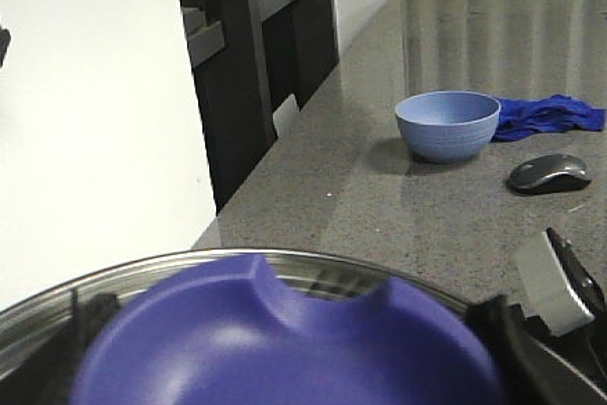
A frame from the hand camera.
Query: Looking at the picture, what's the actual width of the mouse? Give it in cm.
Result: 4.5 centimeters.
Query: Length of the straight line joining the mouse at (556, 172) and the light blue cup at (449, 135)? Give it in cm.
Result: 14.2 centimeters.
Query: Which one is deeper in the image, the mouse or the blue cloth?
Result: The blue cloth.
